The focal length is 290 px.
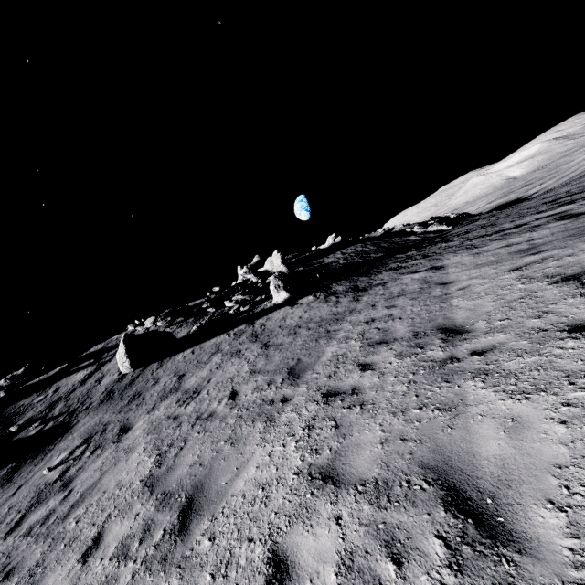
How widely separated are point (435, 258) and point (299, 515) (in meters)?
14.2

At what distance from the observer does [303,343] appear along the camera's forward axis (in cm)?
1035

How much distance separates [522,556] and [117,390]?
51.5 ft

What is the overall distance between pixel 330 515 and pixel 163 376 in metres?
12.4

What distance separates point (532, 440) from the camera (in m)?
2.79

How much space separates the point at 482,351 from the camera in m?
4.73

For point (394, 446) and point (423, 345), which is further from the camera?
point (423, 345)

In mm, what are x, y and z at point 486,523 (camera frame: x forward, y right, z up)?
(2334, 1550, -1842)

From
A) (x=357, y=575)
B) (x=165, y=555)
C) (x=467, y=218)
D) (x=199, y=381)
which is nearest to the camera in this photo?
(x=357, y=575)

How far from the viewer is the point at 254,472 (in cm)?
477

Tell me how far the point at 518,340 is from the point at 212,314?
1903 centimetres

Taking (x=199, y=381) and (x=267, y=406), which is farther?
(x=199, y=381)

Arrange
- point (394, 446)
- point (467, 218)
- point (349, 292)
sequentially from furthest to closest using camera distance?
point (467, 218) → point (349, 292) → point (394, 446)

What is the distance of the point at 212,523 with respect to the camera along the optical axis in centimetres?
415

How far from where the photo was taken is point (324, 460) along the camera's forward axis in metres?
4.10

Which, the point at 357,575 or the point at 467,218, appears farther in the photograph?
the point at 467,218

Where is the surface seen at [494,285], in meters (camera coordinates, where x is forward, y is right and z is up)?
(7.16, 4.96, 0.17)

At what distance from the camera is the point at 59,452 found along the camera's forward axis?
33.5ft

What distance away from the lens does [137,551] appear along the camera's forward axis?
4.32 metres

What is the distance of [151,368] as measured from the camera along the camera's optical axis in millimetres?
15289

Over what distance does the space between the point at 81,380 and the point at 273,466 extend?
1698cm

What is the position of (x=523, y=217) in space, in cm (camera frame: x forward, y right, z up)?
(1492, 1177, 385)

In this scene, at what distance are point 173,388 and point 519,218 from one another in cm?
1826
